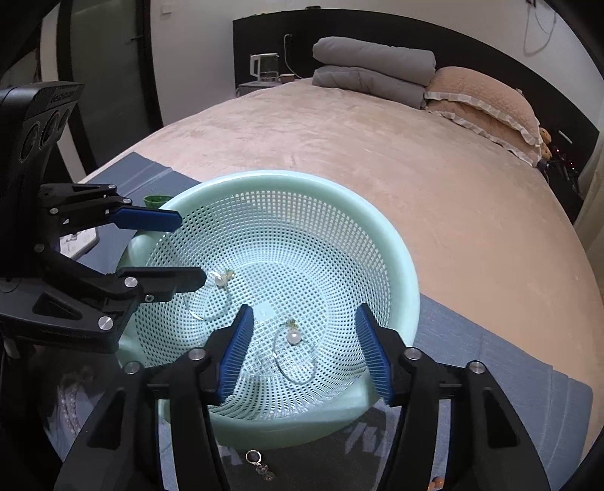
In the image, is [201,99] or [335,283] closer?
[335,283]

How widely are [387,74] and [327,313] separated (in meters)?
1.172

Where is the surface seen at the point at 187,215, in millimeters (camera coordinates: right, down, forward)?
(-99, -32, 185)

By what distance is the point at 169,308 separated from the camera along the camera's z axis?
170 mm

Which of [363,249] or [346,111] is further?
[346,111]

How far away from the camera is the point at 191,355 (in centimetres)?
7.1

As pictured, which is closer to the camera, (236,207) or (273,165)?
(236,207)

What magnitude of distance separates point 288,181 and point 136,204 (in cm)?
27.3

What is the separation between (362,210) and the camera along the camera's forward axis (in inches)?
7.01

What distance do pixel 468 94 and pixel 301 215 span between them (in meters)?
1.160

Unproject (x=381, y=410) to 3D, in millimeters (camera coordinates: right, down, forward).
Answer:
(64, 126, 145)

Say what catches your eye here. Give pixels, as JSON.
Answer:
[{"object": "green bangle", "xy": [157, 200]}, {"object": "key-ring charm", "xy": [261, 465]}, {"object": "pearl necklace", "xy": [72, 404]}, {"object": "mint-green mesh basket", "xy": [408, 272]}]

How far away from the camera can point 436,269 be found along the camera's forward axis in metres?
0.235

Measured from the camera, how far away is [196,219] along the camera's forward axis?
0.194 meters

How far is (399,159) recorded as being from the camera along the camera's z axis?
0.411 meters

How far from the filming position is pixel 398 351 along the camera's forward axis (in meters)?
0.075

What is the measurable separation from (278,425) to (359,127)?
61.8cm

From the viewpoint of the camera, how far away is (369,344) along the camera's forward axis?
91 millimetres
